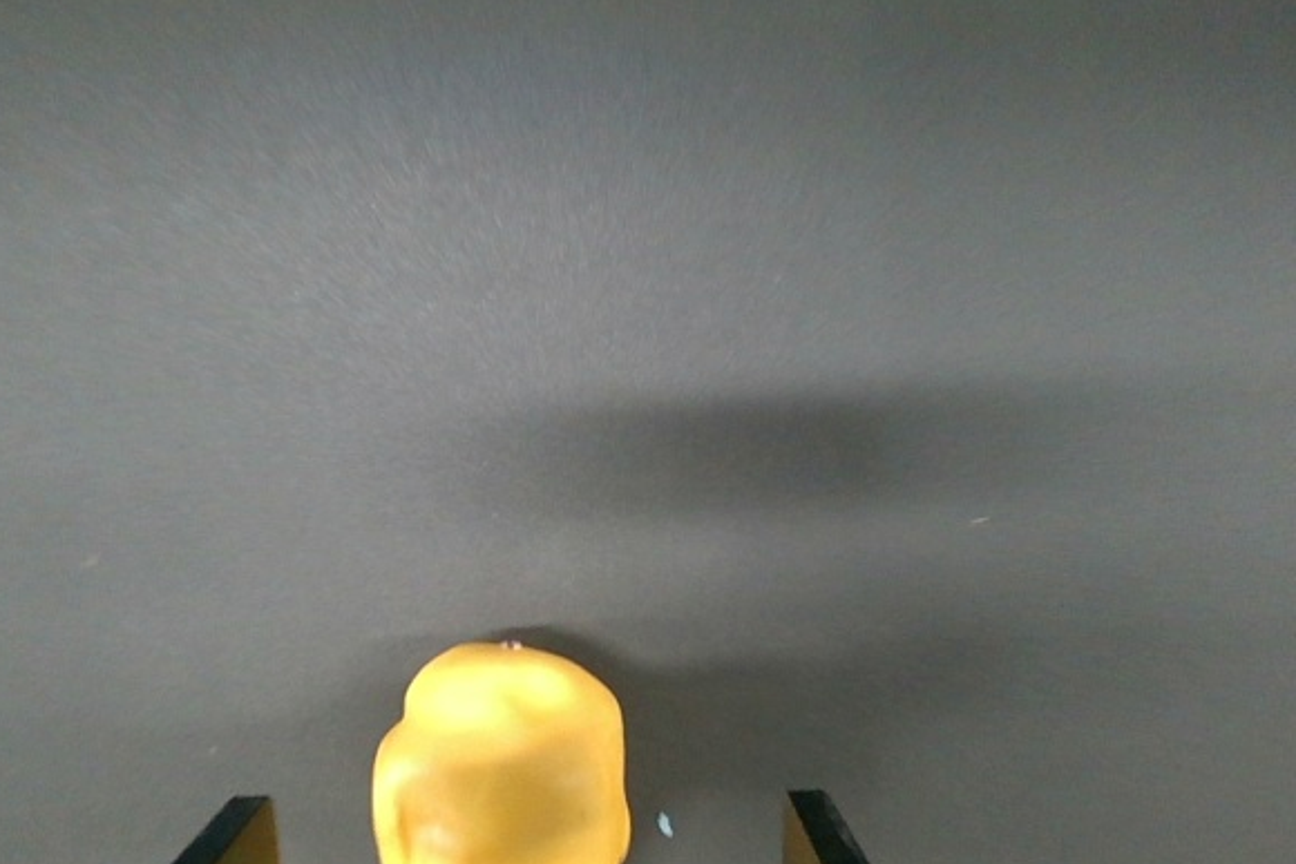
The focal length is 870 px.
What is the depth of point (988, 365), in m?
0.216
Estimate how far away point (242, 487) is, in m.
0.229
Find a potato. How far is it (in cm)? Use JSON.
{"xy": [499, 860], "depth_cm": 18.8}
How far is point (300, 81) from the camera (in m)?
0.207
